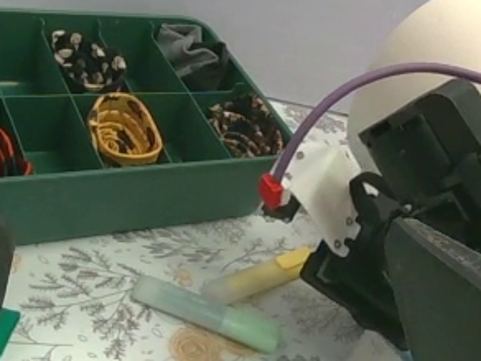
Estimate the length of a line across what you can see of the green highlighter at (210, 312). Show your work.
Actual size ≈ 11.8 cm
Edges: (137, 283), (279, 340)
Apparent size = √((279 - 137)² + (340 - 283)²) = 153 px
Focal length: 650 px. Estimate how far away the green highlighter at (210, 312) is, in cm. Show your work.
Distance from the camera = focal length · actual size / apparent size = 650 · 11.8 / 153 = 50.1 cm
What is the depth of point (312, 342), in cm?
52.3
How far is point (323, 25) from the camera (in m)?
0.77
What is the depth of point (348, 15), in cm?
76.1
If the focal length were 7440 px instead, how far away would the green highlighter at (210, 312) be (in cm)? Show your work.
Distance from the camera = focal length · actual size / apparent size = 7440 · 11.8 / 153 = 573.8 cm
